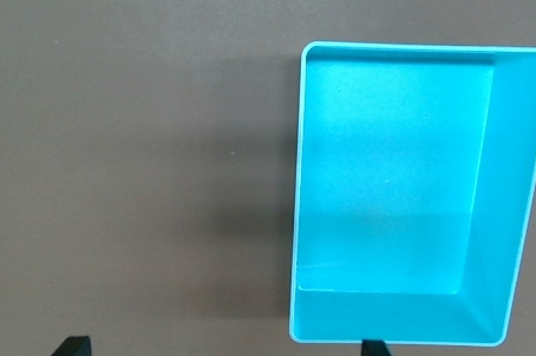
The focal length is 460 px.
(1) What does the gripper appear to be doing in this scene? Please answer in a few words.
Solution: Hovering above the work area
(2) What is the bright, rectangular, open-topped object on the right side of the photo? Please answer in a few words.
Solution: An empty blue bin
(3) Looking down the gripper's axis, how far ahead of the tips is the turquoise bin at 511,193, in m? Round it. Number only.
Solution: 0.32
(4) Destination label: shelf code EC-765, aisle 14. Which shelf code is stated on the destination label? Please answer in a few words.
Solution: EC-765
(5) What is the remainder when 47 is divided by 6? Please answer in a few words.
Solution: The remainder is 5
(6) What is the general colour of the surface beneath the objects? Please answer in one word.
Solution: Grey
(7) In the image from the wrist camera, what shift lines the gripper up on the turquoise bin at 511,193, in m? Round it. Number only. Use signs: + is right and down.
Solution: [+0.28, -0.01]
